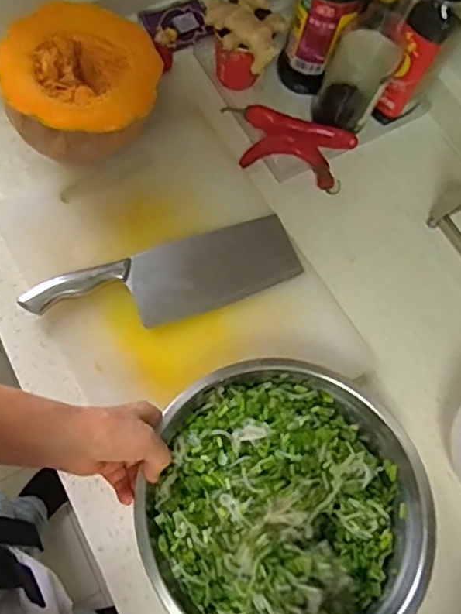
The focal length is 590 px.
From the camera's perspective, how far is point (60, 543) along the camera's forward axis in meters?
1.270

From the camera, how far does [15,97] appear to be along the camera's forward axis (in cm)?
55.9

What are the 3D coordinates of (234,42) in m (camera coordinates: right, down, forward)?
(0.003, -0.295, 0.652)

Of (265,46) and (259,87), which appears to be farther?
(259,87)

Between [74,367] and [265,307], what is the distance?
0.212 meters

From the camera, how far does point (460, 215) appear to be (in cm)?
74.7

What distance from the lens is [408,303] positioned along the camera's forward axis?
680 millimetres

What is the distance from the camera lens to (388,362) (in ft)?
2.150

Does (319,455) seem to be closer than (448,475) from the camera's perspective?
Yes

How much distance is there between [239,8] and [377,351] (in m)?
0.404

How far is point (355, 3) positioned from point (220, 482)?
1.636 ft

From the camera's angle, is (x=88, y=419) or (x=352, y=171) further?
(x=352, y=171)

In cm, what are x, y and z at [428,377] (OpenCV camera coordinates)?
(20.3, 7.2, 65.7)

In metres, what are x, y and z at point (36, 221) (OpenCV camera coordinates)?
(-0.223, -0.099, 0.654)

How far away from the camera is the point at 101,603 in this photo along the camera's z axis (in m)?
1.261

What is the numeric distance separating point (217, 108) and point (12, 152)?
0.839ft

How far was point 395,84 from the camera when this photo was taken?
680 mm

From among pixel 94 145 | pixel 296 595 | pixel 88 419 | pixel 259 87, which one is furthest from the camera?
pixel 259 87

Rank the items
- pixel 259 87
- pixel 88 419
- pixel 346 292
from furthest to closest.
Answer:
pixel 259 87 → pixel 346 292 → pixel 88 419

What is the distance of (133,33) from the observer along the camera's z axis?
635mm

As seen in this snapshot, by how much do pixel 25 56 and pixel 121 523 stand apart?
0.482 meters

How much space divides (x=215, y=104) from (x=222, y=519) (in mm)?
480

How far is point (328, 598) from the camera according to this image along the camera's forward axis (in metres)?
0.489
